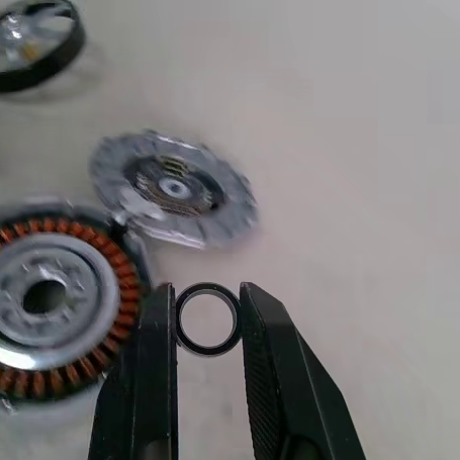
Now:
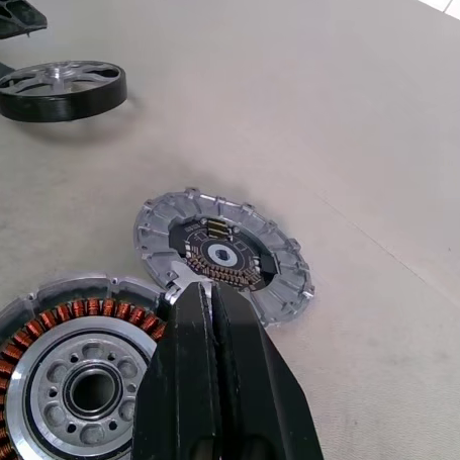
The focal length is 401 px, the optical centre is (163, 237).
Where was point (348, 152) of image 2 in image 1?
[306, 101]
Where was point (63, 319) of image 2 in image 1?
[19, 235]
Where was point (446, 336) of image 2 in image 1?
[378, 262]
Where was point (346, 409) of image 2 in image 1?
hidden
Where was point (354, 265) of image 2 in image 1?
[300, 201]
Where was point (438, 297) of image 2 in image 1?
[375, 230]
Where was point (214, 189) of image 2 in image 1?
[172, 131]
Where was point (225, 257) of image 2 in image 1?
[177, 190]
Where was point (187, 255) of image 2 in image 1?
[140, 187]
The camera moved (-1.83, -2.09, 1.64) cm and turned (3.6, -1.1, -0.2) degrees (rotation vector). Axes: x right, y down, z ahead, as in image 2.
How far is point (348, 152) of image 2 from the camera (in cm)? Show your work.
Same point in image 1: (306, 101)
Lens distortion: small
Corrected for the turn = (306, 101) rotated by (-3.6, 1.1, 0.2) degrees = (312, 128)
Disparity in x = 312 - 348 = -36 px
Pixels from centre = 312 - 163 = 149 px
Depth = (focal length * move right - pixels from centre * move ahead) / disparity = (401 * (-1.83) - 149 * 1.64) / (-36) = (-733.83 - 244.36) / (-36) = -978.19 / (-36) = 27.2 cm
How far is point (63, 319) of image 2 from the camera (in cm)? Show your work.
Same point in image 1: (19, 235)
Lens distortion: small
Corrected for the turn = (19, 235) rotated by (-3.6, 1.1, 0.2) degrees = (27, 260)
Disparity in y = 260 - 319 = -59 px
Pixels from centre = 260 - 237 = 23 px
Depth = (focal length * move down - pixels from centre * move ahead) / disparity = (401 * (-2.09) - 23 * 1.64) / (-59) = (-838.09 - 37.72) / (-59) = -875.81 / (-59) = 14.8 cm
